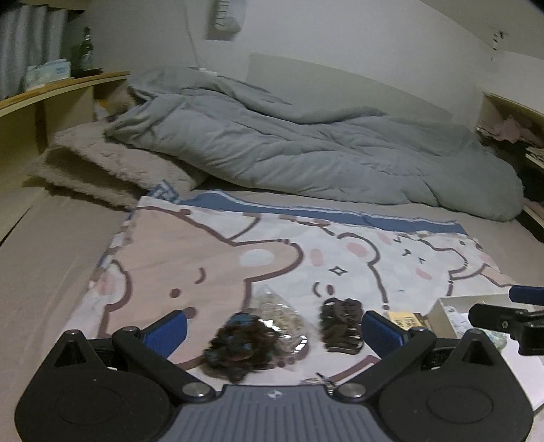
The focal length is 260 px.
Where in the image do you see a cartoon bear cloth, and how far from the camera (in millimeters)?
(211, 248), 493 millimeters

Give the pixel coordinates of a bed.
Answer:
(45,276)

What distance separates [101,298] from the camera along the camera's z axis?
1.038ft

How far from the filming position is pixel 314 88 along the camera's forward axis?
1.127 m

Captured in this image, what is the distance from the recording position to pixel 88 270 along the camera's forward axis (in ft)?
1.301

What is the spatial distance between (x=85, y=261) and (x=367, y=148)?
954mm

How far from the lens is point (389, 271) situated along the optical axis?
1.662ft

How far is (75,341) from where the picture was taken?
68mm

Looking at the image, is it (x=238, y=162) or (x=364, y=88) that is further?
(x=364, y=88)

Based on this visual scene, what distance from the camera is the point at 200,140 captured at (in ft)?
2.089

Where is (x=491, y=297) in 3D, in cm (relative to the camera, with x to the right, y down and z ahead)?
(47.6, 14.8, 40.5)

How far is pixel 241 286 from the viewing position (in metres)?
0.427

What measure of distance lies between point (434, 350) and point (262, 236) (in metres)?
0.471

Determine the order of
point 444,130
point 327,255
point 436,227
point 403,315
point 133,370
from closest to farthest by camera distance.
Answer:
point 133,370 → point 403,315 → point 327,255 → point 436,227 → point 444,130

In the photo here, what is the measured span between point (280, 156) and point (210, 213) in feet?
1.014

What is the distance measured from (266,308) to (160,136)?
49.3cm

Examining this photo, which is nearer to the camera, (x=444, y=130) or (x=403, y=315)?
(x=403, y=315)

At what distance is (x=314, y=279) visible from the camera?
45.8 cm

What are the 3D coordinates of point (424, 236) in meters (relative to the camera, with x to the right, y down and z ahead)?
(0.422, 0.032, 0.645)
